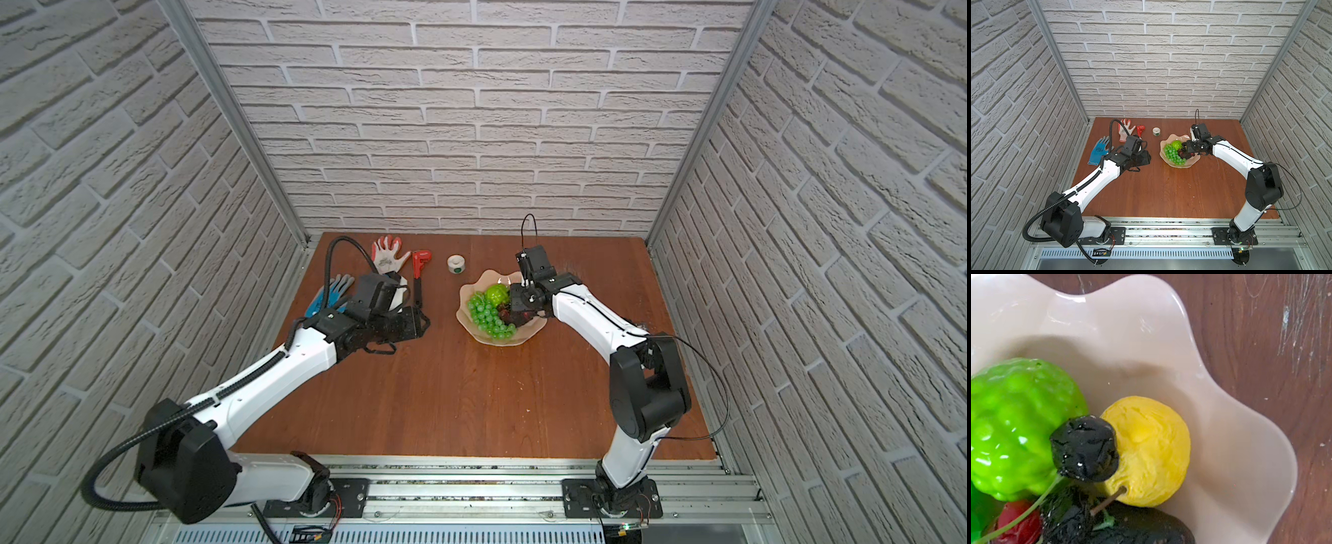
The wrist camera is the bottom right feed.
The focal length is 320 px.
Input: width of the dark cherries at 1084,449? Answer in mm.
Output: Approximately 28 millimetres.
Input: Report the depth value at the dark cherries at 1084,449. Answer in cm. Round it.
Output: About 13 centimetres from the camera.
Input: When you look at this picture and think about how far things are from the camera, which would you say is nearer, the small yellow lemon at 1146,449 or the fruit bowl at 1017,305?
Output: The small yellow lemon, it seems.
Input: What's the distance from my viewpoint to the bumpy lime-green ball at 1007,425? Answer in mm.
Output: 143 millimetres or so.
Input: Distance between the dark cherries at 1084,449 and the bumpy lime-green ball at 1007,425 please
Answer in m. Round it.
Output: Approximately 0.04 metres.
